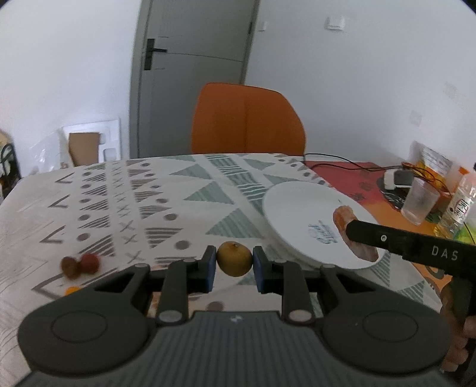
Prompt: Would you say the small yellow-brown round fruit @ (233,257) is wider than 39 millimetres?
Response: no

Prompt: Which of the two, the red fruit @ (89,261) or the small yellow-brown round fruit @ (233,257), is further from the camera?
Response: the red fruit

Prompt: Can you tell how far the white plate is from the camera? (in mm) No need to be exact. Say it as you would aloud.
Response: three hundred fifty-seven millimetres

